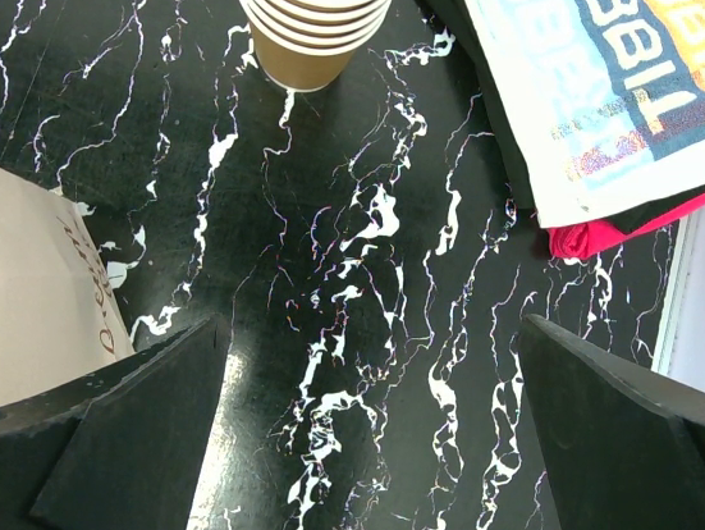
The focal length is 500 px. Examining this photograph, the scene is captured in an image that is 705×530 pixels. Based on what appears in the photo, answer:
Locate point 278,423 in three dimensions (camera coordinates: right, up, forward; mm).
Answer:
(-52, -111, 355)

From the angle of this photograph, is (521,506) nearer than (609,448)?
No

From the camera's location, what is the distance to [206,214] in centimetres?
35.4

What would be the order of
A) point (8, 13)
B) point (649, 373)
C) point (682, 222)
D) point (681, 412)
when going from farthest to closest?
1. point (682, 222)
2. point (8, 13)
3. point (649, 373)
4. point (681, 412)

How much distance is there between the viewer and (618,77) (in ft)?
1.171

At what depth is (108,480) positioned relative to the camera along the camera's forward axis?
86mm

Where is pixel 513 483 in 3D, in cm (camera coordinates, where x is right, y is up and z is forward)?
(12.6, -17.0, 38.4)

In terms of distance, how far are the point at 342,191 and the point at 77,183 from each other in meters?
0.178

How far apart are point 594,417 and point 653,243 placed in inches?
15.26

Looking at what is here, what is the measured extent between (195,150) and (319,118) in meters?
0.092

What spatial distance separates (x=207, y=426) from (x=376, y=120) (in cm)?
29.3

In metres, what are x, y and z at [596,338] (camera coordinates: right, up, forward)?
(0.202, -0.061, 0.403)

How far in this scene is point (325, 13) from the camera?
242mm

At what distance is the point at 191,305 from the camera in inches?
13.72

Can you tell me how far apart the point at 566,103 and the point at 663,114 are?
2.89 inches

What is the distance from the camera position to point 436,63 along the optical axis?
39.1 cm

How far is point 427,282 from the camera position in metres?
0.380

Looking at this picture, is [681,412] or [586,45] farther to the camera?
[586,45]

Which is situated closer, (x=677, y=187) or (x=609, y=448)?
(x=609, y=448)

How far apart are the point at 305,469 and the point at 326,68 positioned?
10.72 inches

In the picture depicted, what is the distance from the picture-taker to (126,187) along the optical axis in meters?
0.345

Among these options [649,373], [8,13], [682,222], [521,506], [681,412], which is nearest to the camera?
[681,412]

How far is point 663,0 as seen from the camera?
376 millimetres
